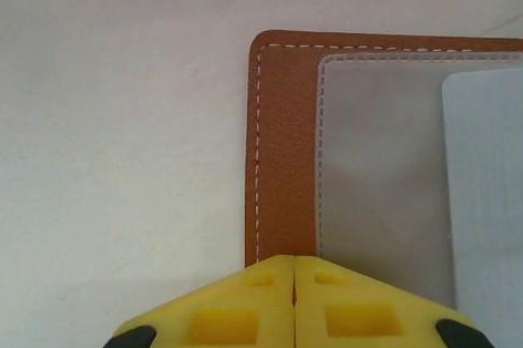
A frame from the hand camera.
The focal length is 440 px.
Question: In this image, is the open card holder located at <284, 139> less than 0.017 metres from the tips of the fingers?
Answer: No.

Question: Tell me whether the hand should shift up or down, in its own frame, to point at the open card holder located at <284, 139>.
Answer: Up.

